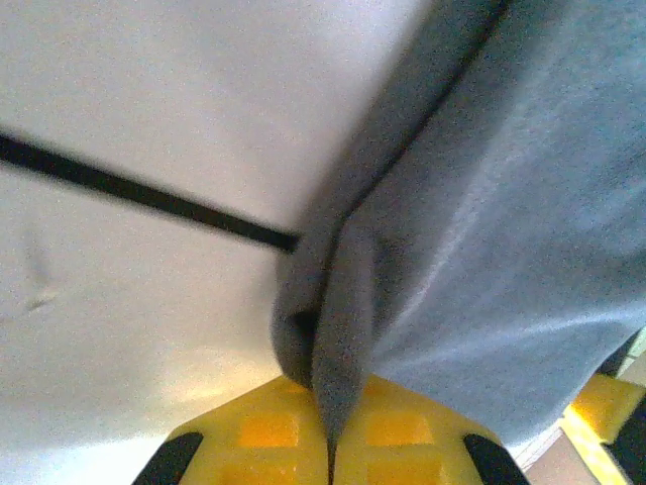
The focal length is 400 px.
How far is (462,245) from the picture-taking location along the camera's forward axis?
0.292 feet

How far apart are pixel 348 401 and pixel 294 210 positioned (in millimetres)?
36

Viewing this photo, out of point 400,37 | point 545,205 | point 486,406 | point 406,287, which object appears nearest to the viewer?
point 400,37

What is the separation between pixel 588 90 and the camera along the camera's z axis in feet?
0.26

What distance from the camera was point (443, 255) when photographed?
0.257 feet

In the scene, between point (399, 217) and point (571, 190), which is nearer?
point (399, 217)

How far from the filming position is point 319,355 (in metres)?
0.08

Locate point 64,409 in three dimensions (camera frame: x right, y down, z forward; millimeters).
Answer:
(-41, 26, 64)

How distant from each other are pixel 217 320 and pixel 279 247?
0.057ft

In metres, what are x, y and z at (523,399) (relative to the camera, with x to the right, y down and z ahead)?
(0.083, 0.064, 0.163)

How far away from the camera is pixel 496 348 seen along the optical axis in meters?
0.13

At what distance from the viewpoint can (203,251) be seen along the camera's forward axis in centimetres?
6.1

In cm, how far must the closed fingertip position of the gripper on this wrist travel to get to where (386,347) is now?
1.7

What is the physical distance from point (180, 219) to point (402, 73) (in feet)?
0.13

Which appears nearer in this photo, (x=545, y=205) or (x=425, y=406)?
(x=425, y=406)

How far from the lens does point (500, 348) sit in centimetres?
13.1

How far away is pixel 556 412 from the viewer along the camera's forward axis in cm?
18.1

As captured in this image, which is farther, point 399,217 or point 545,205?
point 545,205

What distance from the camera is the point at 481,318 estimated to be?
11.1 centimetres

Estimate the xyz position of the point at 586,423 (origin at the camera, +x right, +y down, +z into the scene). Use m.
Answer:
(0.127, 0.086, 0.189)

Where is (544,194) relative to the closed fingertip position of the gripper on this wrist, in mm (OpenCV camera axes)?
(52, -46, 2)

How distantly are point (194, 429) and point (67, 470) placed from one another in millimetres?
28

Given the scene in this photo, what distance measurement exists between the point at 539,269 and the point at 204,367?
94 millimetres

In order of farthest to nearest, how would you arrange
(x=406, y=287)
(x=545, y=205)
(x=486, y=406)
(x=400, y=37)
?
(x=486, y=406)
(x=545, y=205)
(x=406, y=287)
(x=400, y=37)

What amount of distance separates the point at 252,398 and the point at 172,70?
0.06m

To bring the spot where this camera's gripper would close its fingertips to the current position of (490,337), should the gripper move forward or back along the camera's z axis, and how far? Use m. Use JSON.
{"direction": "forward", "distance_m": 0.024}

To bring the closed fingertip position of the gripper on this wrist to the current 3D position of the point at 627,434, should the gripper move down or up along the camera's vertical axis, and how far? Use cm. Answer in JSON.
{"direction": "down", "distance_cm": 5.3}
